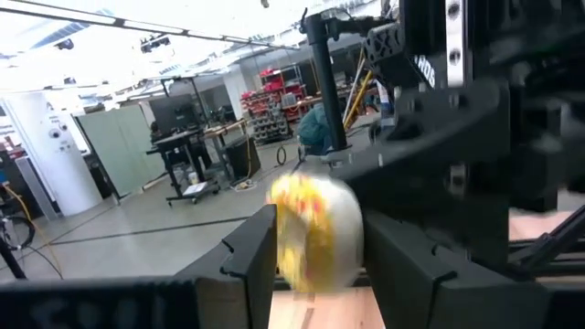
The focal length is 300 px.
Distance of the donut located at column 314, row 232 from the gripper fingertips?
Distance is 0.014 meters.

